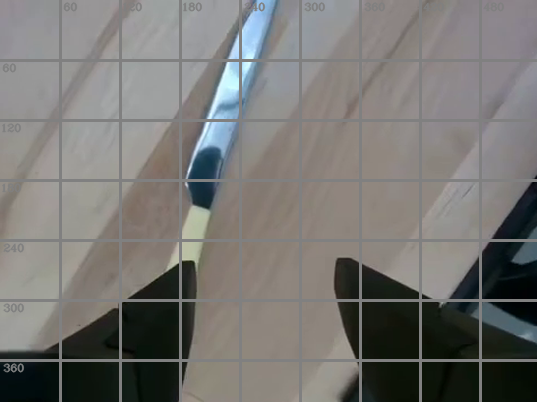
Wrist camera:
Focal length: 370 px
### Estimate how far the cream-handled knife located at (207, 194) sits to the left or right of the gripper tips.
Left 20 millimeters.

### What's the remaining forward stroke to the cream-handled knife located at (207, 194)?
75 millimeters.

